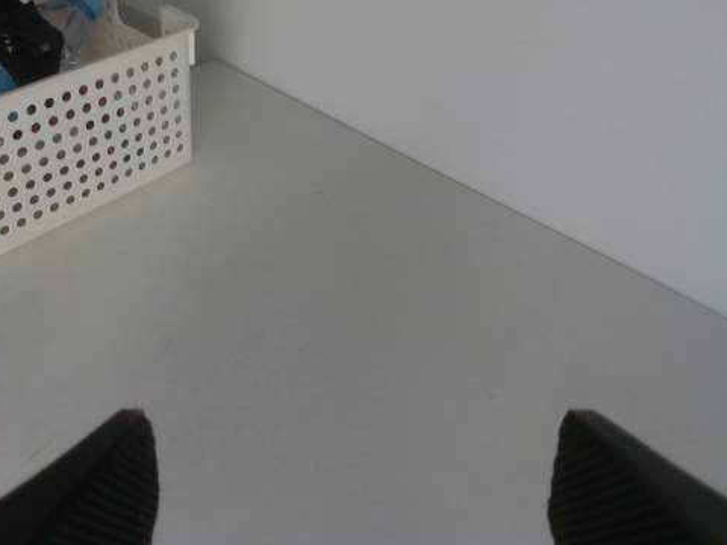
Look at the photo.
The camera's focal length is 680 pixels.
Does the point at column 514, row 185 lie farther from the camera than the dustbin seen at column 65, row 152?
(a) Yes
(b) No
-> a
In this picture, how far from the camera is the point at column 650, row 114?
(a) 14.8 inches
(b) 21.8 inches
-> b
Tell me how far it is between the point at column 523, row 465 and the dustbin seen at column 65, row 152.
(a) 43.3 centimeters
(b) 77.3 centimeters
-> a
